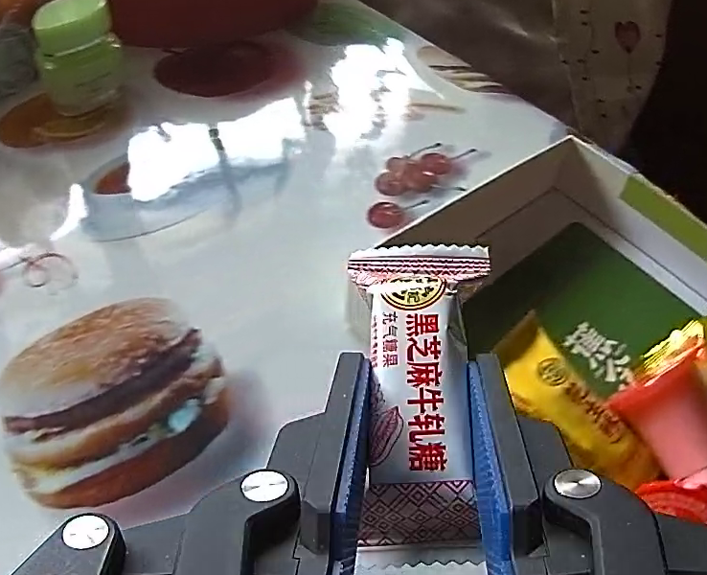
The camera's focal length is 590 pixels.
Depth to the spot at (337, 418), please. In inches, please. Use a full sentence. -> The photo places the spot at (337, 418) at a depth of 3.9 in.
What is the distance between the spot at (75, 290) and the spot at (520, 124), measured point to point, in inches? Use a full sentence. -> The actual distance between the spot at (75, 290) and the spot at (520, 124) is close to 10.6 in.
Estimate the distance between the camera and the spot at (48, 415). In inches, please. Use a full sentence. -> From where the picture was taken, the spot at (48, 415) is about 8.0 in away.
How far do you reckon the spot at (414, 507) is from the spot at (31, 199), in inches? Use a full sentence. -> A straight line from the spot at (414, 507) to the spot at (31, 199) would be 10.4 in long.
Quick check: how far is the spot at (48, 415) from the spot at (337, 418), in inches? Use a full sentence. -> Going straight from the spot at (48, 415) to the spot at (337, 418) covers 6.2 in.
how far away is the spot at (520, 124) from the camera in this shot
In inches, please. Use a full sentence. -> The spot at (520, 124) is at a depth of 13.5 in.
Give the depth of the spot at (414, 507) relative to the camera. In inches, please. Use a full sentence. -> From the viewpoint of this photo, the spot at (414, 507) is 4.1 in away.
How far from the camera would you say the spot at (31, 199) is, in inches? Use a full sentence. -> The range from the camera to the spot at (31, 199) is 10.9 in.
